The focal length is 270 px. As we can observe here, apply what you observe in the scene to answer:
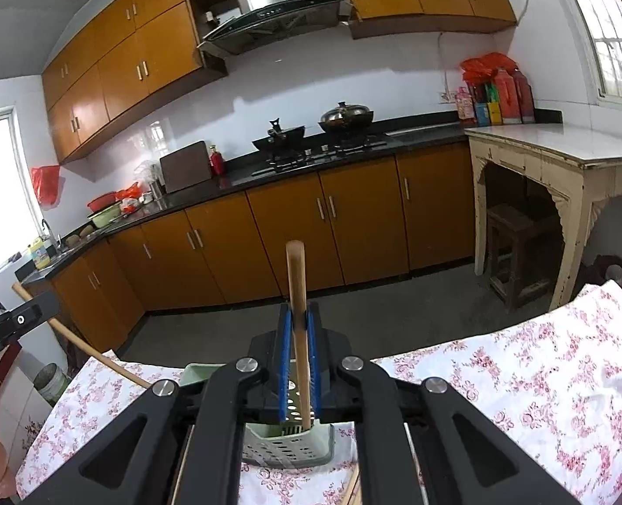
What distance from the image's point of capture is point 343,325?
134.1 centimetres

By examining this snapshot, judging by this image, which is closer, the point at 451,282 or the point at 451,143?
the point at 451,143

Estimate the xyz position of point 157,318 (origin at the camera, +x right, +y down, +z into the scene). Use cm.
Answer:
(-117.9, 52.6, 180.9)

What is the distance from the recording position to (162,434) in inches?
1.91

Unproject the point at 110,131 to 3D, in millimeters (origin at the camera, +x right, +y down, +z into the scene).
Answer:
(-1584, -953, 1538)

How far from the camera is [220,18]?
1.29 m

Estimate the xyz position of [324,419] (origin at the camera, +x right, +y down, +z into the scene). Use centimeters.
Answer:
(0.4, 4.9, 6.9)

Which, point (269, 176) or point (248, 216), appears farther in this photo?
point (248, 216)

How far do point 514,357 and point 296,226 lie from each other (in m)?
1.21

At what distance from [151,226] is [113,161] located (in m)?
1.10

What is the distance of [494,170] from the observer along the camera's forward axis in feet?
3.65

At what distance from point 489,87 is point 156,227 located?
2348 millimetres

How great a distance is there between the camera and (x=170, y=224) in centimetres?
143.2

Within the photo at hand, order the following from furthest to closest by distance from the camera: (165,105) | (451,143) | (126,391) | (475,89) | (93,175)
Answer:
(93,175) > (165,105) > (475,89) > (451,143) > (126,391)

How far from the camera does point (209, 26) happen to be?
4.131ft

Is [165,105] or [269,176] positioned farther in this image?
[165,105]

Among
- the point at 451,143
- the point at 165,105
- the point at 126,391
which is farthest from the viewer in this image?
the point at 165,105

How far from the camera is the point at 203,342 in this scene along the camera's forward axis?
1.48 m

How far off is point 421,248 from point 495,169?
0.61m

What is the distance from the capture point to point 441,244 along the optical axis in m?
1.40

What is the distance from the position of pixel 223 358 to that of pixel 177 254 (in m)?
0.69

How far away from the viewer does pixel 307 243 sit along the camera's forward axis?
144.1 cm

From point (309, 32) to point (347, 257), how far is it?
1.50 m
